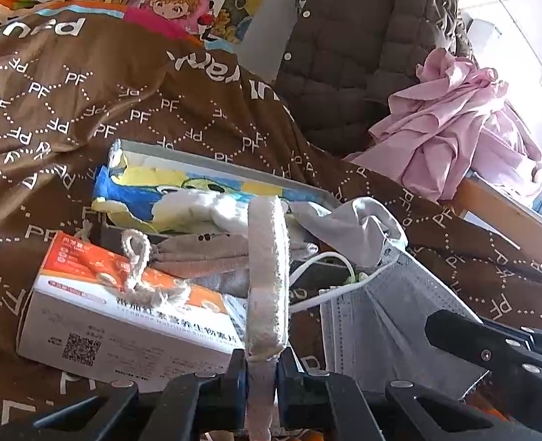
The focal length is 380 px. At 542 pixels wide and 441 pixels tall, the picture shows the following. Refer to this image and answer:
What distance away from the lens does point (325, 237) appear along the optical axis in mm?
397

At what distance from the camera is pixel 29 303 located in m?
0.16

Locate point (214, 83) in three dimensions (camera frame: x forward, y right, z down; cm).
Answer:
(71.1, -10.7, -26.9)

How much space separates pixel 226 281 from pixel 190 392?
223mm

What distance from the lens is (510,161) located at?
26.83 inches

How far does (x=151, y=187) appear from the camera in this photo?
1.564ft

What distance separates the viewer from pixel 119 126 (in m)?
0.54

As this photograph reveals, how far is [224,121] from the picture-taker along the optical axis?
0.64m

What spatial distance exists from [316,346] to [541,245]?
0.49 meters

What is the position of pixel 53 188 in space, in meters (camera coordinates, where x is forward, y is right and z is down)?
(0.338, -0.216, -0.038)

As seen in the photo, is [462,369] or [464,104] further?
[464,104]

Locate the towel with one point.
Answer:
(268,272)

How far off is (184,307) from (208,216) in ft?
0.38

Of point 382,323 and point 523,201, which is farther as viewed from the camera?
point 523,201

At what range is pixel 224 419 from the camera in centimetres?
8.7

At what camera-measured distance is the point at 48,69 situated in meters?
0.49

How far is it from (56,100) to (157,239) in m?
0.35

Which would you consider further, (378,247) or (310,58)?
(310,58)
